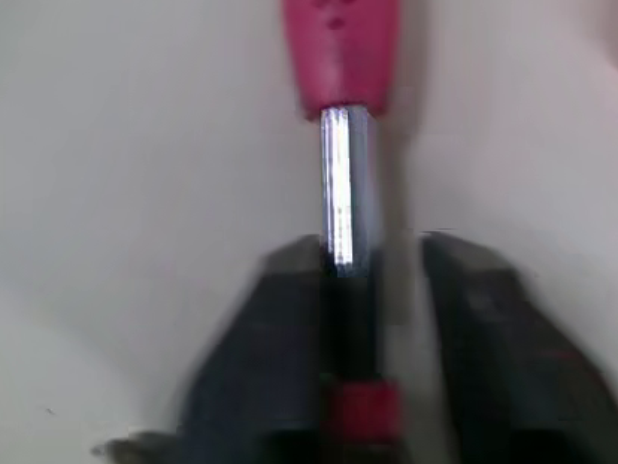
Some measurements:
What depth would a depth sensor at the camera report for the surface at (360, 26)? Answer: 9.4 cm.
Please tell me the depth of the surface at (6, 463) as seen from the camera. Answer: 10.3 cm.
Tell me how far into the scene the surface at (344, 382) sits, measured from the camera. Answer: 8.8 cm.
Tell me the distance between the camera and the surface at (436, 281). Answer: 8.8 cm.
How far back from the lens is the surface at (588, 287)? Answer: 9.6 cm.
